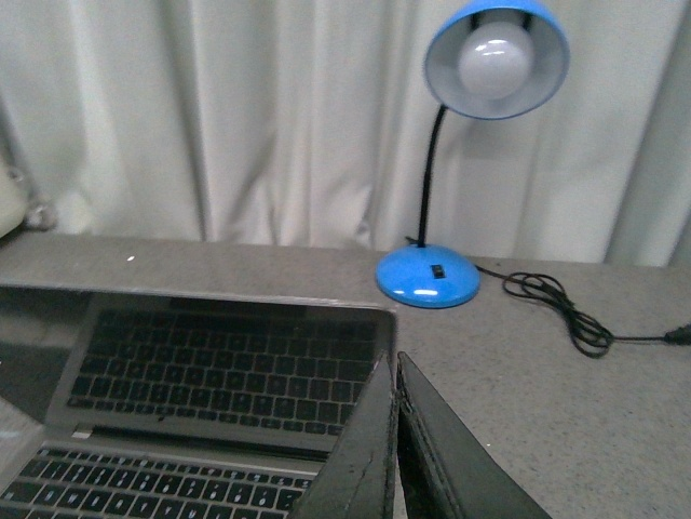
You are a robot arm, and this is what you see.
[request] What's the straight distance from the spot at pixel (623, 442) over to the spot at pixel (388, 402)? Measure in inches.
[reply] Approx. 15.6 in.
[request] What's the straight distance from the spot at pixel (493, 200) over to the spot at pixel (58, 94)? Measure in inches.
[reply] Approx. 26.6 in.
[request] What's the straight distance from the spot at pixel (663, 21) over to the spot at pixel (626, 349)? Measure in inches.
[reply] Approx. 14.6 in.
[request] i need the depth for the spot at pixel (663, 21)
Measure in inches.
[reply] Approx. 18.9 in.
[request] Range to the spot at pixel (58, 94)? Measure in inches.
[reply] Approx. 25.7 in.
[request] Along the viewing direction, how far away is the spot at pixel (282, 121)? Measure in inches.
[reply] Approx. 24.3 in.
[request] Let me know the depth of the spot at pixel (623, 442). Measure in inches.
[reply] Approx. 14.6 in.
